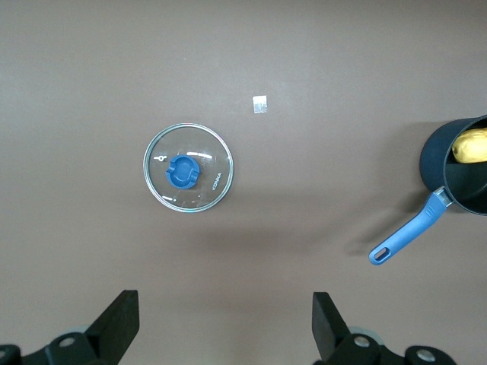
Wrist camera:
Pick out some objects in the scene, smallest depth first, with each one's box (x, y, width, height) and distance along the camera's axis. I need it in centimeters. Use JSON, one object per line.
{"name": "yellow potato", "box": [452, 129, 35, 34], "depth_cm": 49.5}
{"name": "glass pot lid", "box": [144, 123, 90, 89], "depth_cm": 52.6}
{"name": "small white sticker", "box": [253, 95, 14, 18], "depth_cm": 54.4}
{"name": "blue saucepan", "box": [369, 115, 118, 150], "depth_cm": 55.5}

